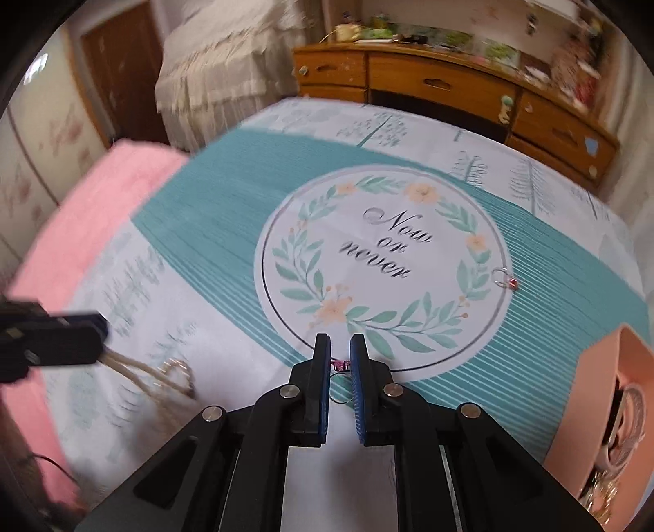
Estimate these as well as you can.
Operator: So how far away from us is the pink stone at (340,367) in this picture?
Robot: 142 millimeters
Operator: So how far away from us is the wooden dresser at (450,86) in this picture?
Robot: 530 millimeters
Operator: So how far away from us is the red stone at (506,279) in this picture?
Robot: 160 millimeters
